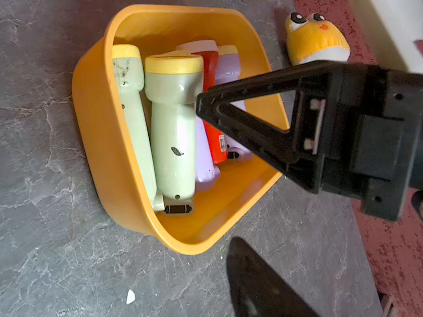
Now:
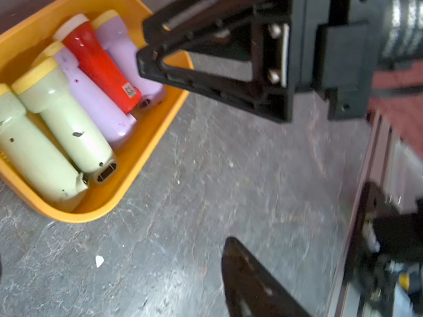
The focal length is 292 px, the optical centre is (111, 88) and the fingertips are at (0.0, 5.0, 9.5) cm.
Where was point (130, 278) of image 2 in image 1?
out of view
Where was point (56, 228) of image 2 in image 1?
[105, 233]
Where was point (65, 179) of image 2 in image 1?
[150, 185]
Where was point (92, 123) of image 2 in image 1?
[191, 148]
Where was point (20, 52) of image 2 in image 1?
[152, 34]
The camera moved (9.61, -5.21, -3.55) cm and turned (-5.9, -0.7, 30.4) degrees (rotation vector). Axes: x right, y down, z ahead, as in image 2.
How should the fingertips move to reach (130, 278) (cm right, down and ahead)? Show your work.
Same point in image 1: out of view, so can't triangulate
Depth by eye ≈ 27.5 cm
Right of the camera ≈ 1.8 cm
Down from the camera ≈ 16.8 cm
From the fingertips = (right, down, depth) − fingertips = (1.8, 16.8, 27.5) − (0.0, 5.0, 9.5) = (1.8, 11.8, 18.0) cm
Is that point where the fingertips would close? no
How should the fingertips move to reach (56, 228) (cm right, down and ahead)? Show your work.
Same point in image 1: (105, 233)
Lens distortion: small
Without the rotation = (105, 233) rotated by (5.9, 0.7, -30.4) degrees = (172, 182)
Parallax in x = 172 − 56 = 116 px
Pixels from centre = 172 − 111 = 61 px
Depth = (focal length × move right − pixels from centre × move ahead) ÷ parallax = (292 × 9.61 − 61 × (-3.55)) ÷ 116 = (2806.12 − (-216.55)) ÷ 116 = 3022.67 ÷ 116 = 26.1 cm
Right of the camera ≈ -4.9 cm
Down from the camera ≈ 11.7 cm
From the fingertips = (right, down, depth) − fingertips = (-4.9, 11.7, 26.1) − (0.0, 5.0, 9.5) = (-4.9, 6.7, 16.6) cm
Is that point where the fingertips would close? no
